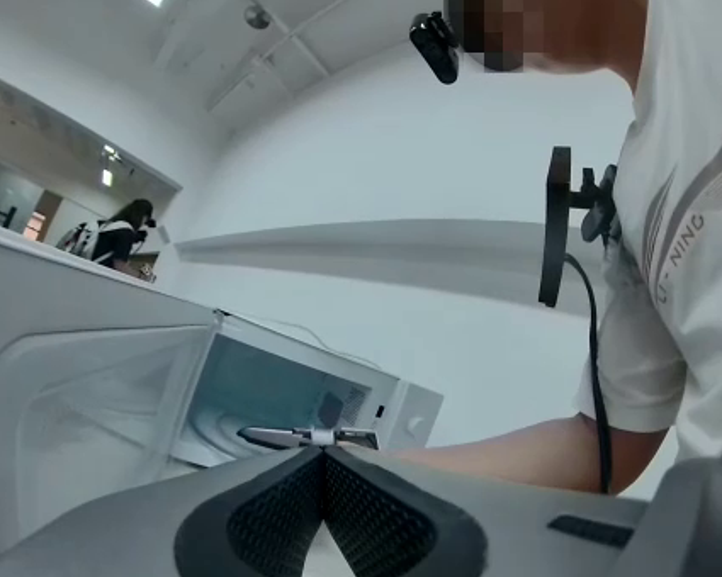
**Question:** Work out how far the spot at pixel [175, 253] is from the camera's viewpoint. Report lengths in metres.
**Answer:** 2.459 m

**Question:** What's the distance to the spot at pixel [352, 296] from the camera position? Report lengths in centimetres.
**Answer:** 101.4 cm

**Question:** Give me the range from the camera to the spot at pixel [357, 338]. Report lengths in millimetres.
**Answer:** 920 mm

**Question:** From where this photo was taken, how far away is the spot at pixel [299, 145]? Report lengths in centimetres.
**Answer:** 150.5 cm

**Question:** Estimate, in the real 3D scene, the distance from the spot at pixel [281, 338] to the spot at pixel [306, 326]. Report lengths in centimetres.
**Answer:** 71.4 cm

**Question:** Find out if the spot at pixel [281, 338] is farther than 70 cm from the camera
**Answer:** no

